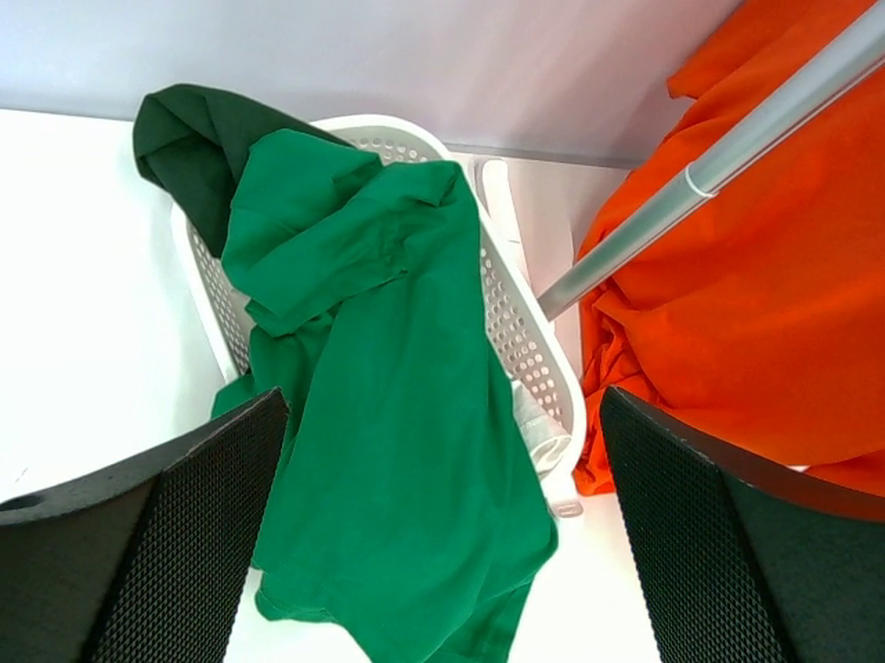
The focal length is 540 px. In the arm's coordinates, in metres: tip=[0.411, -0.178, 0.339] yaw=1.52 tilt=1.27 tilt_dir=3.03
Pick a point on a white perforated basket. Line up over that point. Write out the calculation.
White perforated basket: pixel (517, 328)
Where the gripper would land: (376, 484)
Gap right in the image ~ 0.117 m
Gap up in the image ~ 0.136 m
Image right, in the arm's axes = (cos(yaw), sin(yaw)) = (cos(1.52), sin(1.52)) = (0.051, 0.999)
Image up, in the arm's axes = (-sin(yaw), cos(yaw)) = (-0.999, 0.051)
Move = gap right * image right + gap up * image up = 0.117 * (0.051, 0.999) + 0.136 * (-0.999, 0.051) = (-0.130, 0.124) m
Goal = tip + move = (0.411, -0.178) + (-0.130, 0.124) = (0.281, -0.054) m
Distance to move = sqrt((-0.130)**2 + 0.124**2) = 0.180 m
Lined up to begin with (within 0.02 m)? 0.180 >= 0.02, so no
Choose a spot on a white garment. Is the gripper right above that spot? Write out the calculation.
White garment: pixel (545, 438)
Where the gripper would land: (376, 484)
Gap right in the image ~ 0.128 m
Gap up in the image ~ 0.040 m
Image right, in the arm's axes = (cos(yaw), sin(yaw)) = (cos(1.52), sin(1.52)) = (0.051, 0.999)
Image up, in the arm's axes = (-sin(yaw), cos(yaw)) = (-0.999, 0.051)
Move = gap right * image right + gap up * image up = 0.128 * (0.051, 0.999) + 0.040 * (-0.999, 0.051) = (-0.033, 0.130) m
Goal = tip + move = (0.411, -0.178) + (-0.033, 0.130) = (0.378, -0.048) m
Distance to move = sqrt((-0.033)**2 + 0.130**2) = 0.134 m
Lined up (within 0.02 m)? 0.134 >= 0.02, so no
